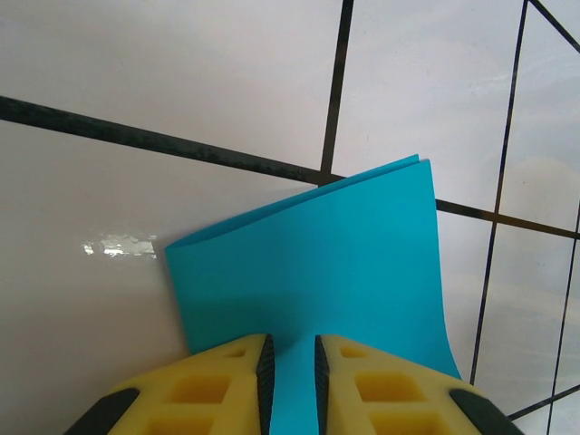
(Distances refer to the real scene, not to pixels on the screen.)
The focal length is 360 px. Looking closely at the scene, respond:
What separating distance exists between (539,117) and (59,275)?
0.678ft

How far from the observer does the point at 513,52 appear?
0.506ft

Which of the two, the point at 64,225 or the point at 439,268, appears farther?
the point at 439,268

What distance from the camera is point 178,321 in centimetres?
8.1

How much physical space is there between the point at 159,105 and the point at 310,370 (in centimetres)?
8.0

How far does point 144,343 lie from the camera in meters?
0.077

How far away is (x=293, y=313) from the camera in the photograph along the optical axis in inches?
3.86

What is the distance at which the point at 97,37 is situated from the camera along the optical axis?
0.067 meters

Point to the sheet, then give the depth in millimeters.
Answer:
[317, 263], 102 millimeters

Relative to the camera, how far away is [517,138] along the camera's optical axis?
6.40 inches

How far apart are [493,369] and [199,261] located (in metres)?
0.159

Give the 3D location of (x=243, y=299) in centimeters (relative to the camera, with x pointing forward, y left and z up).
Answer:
(9.0, 1.1, -2.0)

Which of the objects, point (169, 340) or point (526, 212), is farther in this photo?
point (526, 212)

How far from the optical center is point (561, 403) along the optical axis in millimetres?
224

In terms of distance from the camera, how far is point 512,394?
0.602 feet

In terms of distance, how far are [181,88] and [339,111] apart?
0.045m

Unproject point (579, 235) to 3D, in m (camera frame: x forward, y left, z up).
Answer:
(0.217, -0.178, -0.010)

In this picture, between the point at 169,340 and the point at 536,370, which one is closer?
the point at 169,340
